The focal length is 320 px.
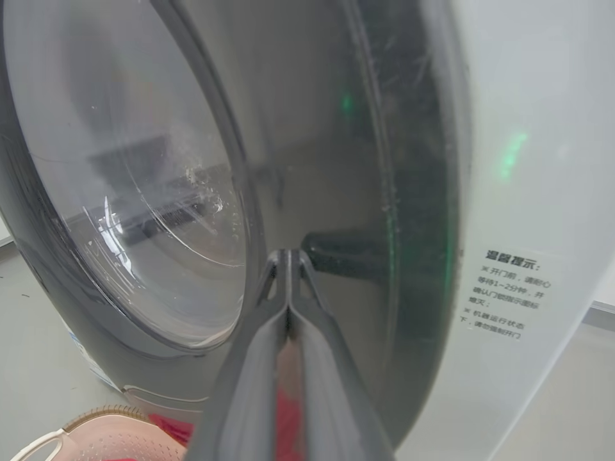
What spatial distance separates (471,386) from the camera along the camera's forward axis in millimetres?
166

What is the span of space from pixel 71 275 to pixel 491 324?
355 mm

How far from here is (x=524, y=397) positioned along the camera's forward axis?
6.46 inches

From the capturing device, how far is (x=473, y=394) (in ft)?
0.554

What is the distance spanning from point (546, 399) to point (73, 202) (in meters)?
0.847

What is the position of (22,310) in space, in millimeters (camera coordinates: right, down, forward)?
(-699, 197, 690)

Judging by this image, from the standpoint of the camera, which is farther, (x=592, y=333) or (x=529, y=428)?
(x=592, y=333)

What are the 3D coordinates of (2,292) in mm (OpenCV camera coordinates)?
(-801, 164, 731)

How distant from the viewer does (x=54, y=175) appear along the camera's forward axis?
27.4 centimetres

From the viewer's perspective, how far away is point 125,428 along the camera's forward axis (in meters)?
0.389

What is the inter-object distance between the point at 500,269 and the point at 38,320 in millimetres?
916

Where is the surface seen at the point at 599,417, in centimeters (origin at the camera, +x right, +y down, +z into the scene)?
(54.0, 34.7, 60.6)

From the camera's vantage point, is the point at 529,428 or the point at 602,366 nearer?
the point at 529,428

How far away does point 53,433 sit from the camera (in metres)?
0.347

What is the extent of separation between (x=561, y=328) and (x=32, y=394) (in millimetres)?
775

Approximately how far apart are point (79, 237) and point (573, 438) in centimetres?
82.7

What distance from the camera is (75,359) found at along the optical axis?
0.598 meters

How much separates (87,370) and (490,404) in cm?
70.0

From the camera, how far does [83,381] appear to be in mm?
561

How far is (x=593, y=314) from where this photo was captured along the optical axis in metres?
0.752
